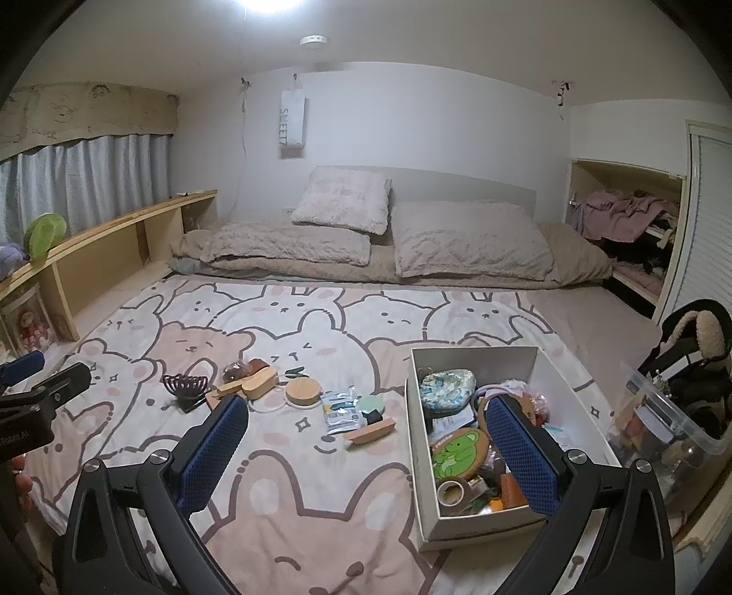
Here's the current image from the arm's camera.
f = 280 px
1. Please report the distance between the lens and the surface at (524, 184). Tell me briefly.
1.222 metres, roughly.
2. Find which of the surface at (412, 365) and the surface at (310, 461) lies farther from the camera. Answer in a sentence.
It's the surface at (412, 365).
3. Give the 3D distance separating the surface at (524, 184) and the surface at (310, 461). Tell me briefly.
1.546 metres or so.
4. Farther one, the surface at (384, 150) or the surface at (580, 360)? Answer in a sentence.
That would be the surface at (384, 150).
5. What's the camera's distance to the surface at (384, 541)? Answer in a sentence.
I'd say 0.275 metres.
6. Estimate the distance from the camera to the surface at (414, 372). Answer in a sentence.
The surface at (414, 372) sits about 0.425 metres away.
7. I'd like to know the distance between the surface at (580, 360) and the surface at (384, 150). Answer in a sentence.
I'd say 1.187 metres.
